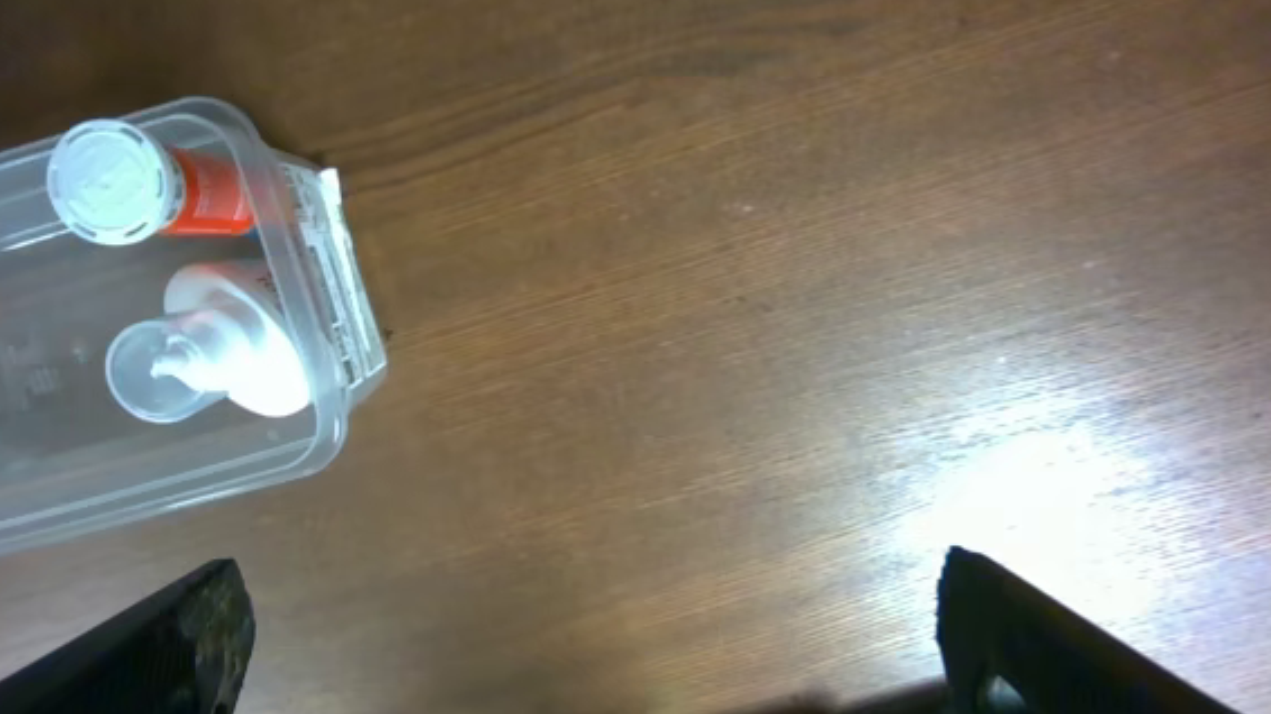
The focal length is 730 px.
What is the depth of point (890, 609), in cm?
35.5
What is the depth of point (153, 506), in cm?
26.7
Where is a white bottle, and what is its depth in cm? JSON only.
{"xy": [191, 358], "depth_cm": 21.1}
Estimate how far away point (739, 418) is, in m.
0.345
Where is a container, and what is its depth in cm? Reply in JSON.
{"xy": [12, 461], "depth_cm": 36.9}
